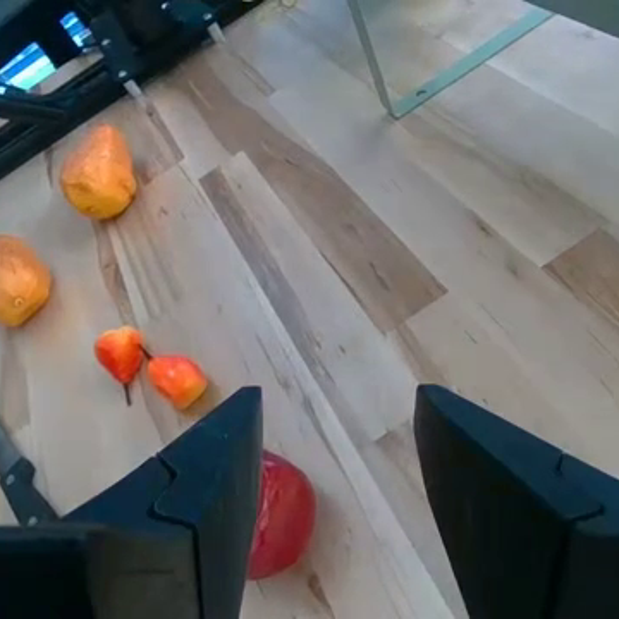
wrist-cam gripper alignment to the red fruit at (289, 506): Left by 0.013 metres, then down by 0.102 metres
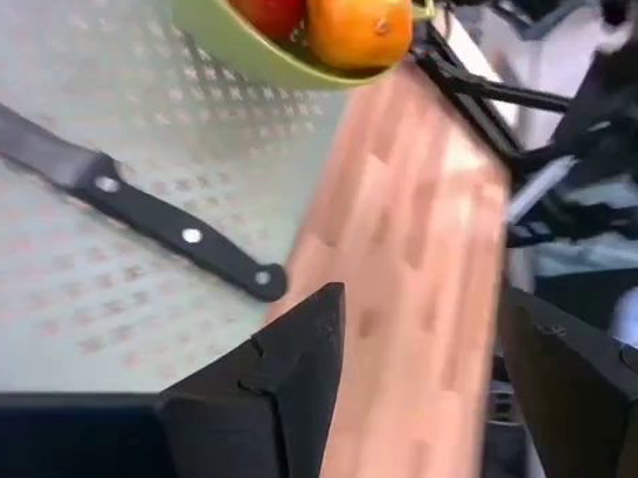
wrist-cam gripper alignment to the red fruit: Left by 0.058 metres, then up by 0.079 metres
